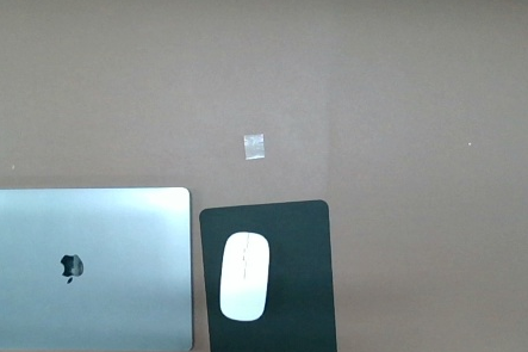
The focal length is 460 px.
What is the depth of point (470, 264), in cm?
57.9
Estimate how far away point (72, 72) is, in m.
0.59
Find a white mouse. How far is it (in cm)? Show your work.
Location: (246, 248)
Opposite edges: (241, 320), (247, 232)
Size in pixels = sqrt((247 - 241)**2 + (320 - 232)**2) = 88 px
Physical size ~ 11.1 cm
Depth = focal length * physical size / size in pixels = 460 * 11.1 / 88 = 58.0 cm
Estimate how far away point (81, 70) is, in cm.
58.5
